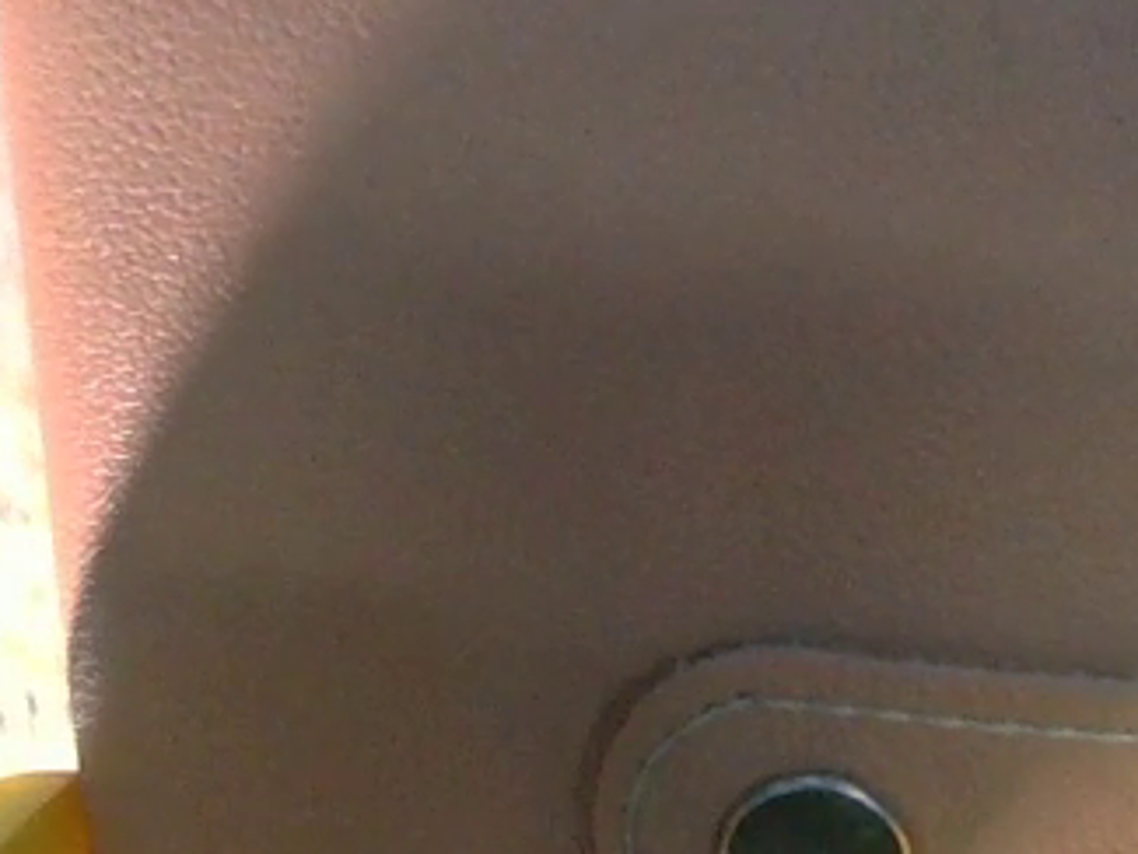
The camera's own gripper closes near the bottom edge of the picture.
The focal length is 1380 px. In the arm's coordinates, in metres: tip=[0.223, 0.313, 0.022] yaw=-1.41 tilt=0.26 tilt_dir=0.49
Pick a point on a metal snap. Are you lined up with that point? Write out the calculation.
Metal snap: at (814, 852)
Going straight down, the gripper lands at: (666, 845)
Gap right in the image ~ 0.009 m
Gap up in the image ~ 0.012 m
Image right, in the arm's axes = (cos(yaw), sin(yaw)) = (cos(-1.41), sin(-1.41)) = (0.160, -0.987)
Image up, in the arm's axes = (-sin(yaw), cos(yaw)) = (0.987, 0.160)
Move = gap right * image right + gap up * image up = 0.009 * (0.160, -0.987) + 0.012 * (0.987, 0.160) = (0.013, -0.007) m
Goal = tip + move = (0.223, 0.313) + (0.013, -0.007) = (0.236, 0.306) m
Distance to move = sqrt(0.013**2 + (-0.007)**2) = 0.015 m
Lined up (within 0.02 m)? 0.015 < 0.02, so yes
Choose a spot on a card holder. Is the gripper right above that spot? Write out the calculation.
Card holder: at (681, 358)
Going straight down, the gripper lands at: (666, 845)
Gap right in the image ~ 0.002 m
Gap up in the image ~ 0.037 m
Image right, in the arm's axes = (cos(yaw), sin(yaw)) = (cos(-1.41), sin(-1.41)) = (0.160, -0.987)
Image up, in the arm's axes = (-sin(yaw), cos(yaw)) = (0.987, 0.160)
Move = gap right * image right + gap up * image up = 0.002 * (0.160, -0.987) + 0.037 * (0.987, 0.160) = (0.037, 0.004) m
Goal = tip + move = (0.223, 0.313) + (0.037, 0.004) = (0.260, 0.317) m
Distance to move = sqrt(0.037**2 + 0.004**2) = 0.037 m
Lined up (within 0.02 m)? 0.037 >= 0.02, so no
